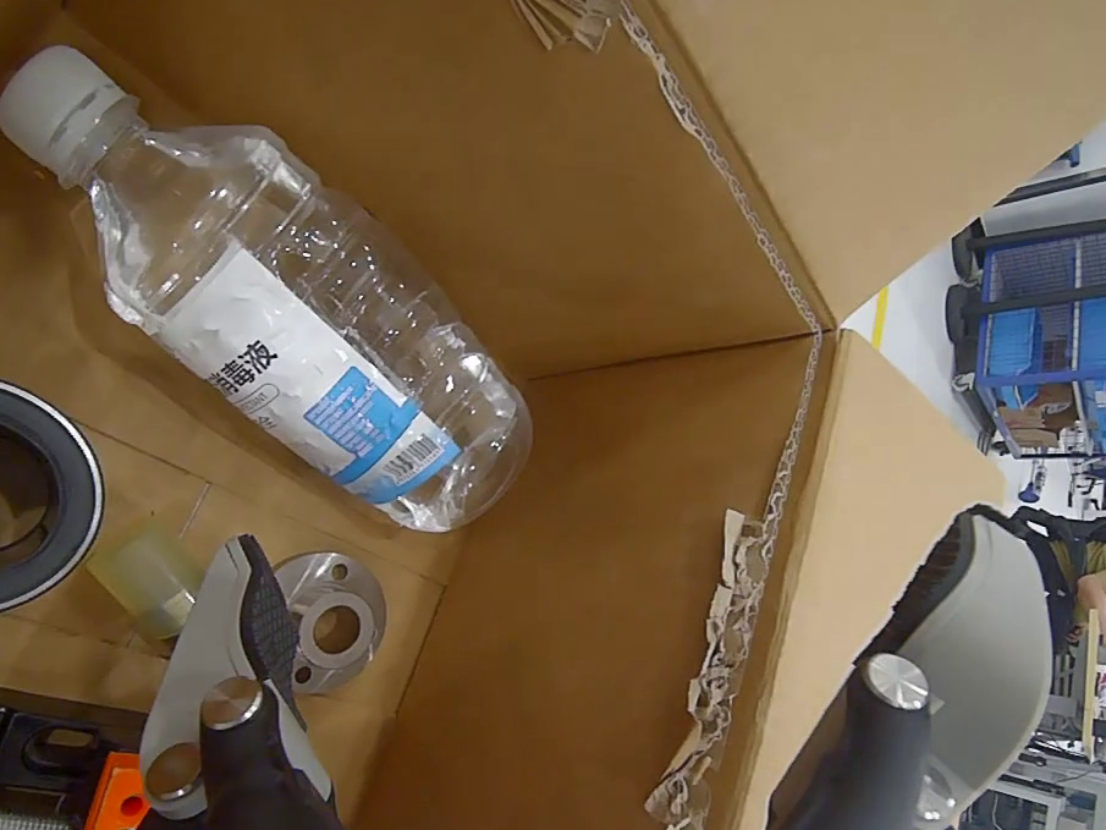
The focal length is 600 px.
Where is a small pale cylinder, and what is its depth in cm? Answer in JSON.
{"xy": [150, 566], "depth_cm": 19.4}
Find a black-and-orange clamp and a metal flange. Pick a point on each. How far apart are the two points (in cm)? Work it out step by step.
Black-and-orange clamp: pixel (4, 785), depth ≈ 16.8 cm
Metal flange: pixel (329, 619), depth ≈ 24.3 cm
Offset across the image ≈ 7.3 cm
Depth offset = 24.3 - 16.8 = 7.5 cm
Total distance = √(offset across the image² + depth offset²) = √(7.3² + 7.5²) = 10.5 cm
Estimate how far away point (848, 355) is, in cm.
19.7
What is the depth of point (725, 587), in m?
0.183
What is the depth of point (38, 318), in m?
0.185
